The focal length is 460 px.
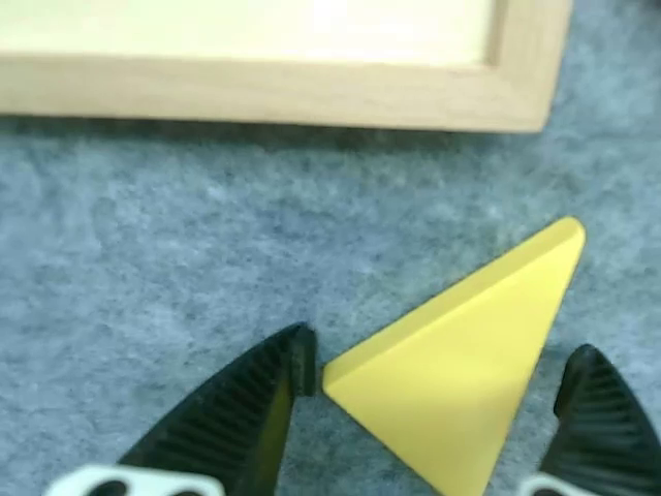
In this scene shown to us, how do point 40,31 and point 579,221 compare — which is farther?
point 579,221

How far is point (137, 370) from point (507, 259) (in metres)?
0.093

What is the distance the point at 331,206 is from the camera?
97mm

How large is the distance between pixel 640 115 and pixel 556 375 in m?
0.065

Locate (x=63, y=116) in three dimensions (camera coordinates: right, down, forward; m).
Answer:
(-0.054, -0.025, 0.090)

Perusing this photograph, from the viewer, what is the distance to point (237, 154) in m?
0.092

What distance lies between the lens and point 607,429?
0.276 ft

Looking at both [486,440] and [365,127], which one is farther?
[486,440]

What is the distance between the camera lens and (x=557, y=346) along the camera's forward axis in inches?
4.49

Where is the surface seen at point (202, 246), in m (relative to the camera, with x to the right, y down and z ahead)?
(-0.031, 0.000, 0.102)

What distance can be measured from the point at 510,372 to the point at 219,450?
0.064m

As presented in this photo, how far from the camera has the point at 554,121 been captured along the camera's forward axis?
0.290ft

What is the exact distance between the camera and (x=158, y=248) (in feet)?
0.336

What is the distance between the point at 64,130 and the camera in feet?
0.298

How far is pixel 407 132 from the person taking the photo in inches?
3.55

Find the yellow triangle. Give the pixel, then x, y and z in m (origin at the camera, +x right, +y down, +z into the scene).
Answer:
(466, 382), at (0.028, 0.031, 0.107)
